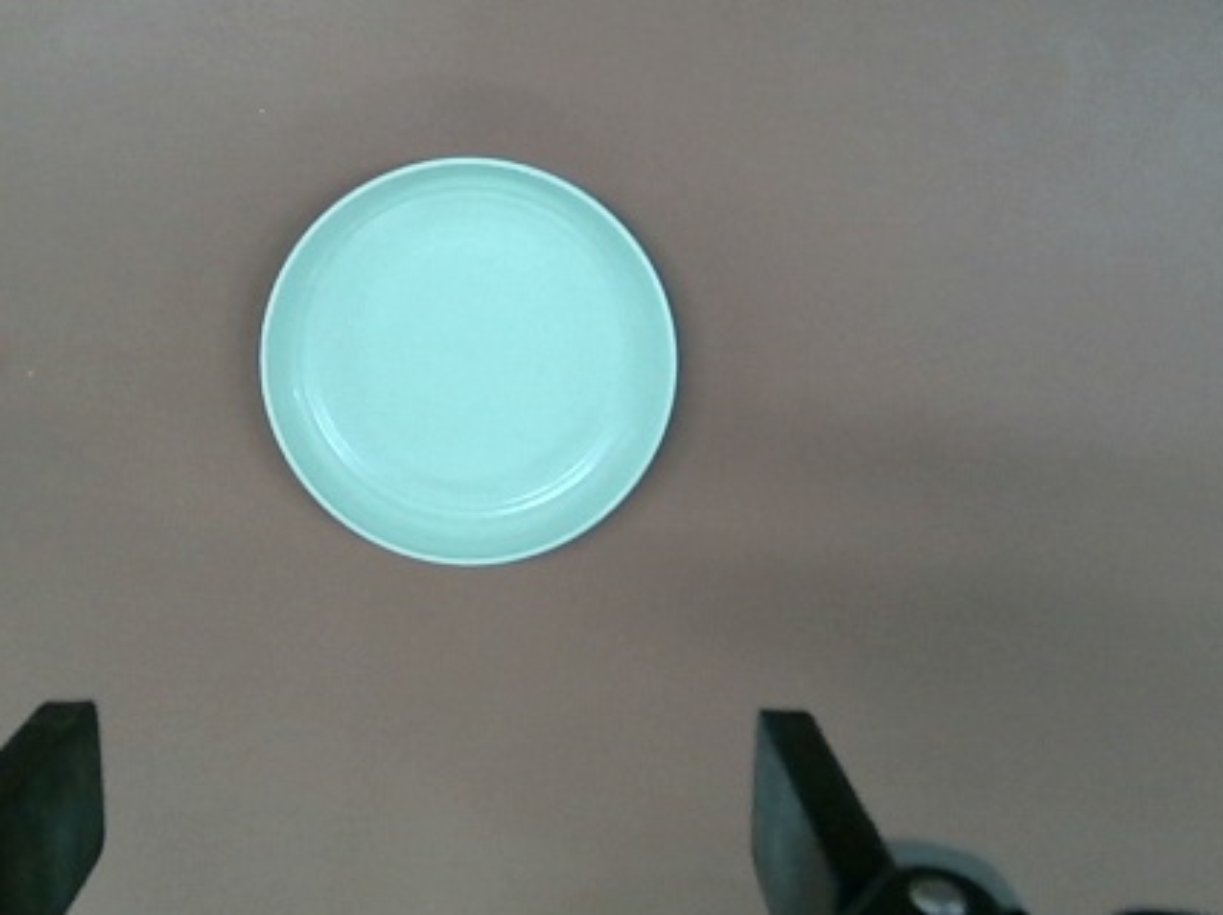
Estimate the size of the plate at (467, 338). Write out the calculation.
Real span ~ 19.9 cm
Edges: (263, 361), (674, 361)
Span in the image = 674 - 263 = 411 px
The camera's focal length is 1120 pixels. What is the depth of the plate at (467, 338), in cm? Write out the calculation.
Depth = focal length * real span / span in the image = 1120 * 19.9 / 411 = 54.2 cm
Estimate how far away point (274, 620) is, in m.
0.59
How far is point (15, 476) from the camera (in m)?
0.58
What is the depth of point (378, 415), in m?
0.56
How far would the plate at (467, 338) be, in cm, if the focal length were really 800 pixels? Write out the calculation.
Depth = focal length * real span / span in the image = 800 * 19.9 / 411 = 38.7 cm
